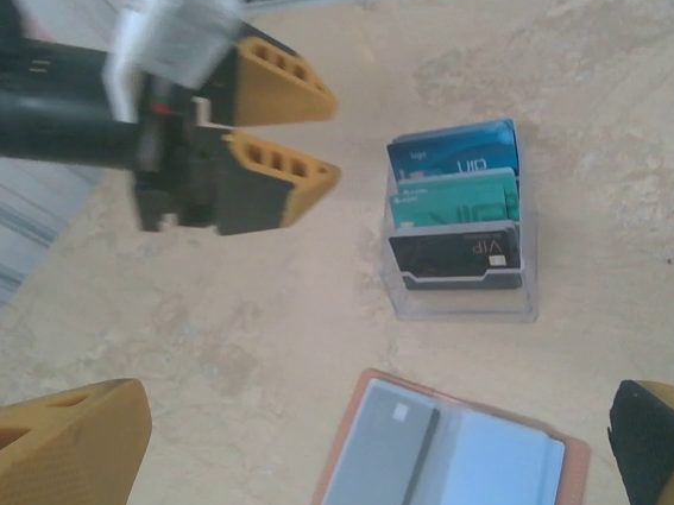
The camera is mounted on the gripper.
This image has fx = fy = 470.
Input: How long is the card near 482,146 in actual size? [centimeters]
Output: 9.5 cm
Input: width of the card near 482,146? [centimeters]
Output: 3.2 cm
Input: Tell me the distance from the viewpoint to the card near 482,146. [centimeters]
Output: 33.5 cm
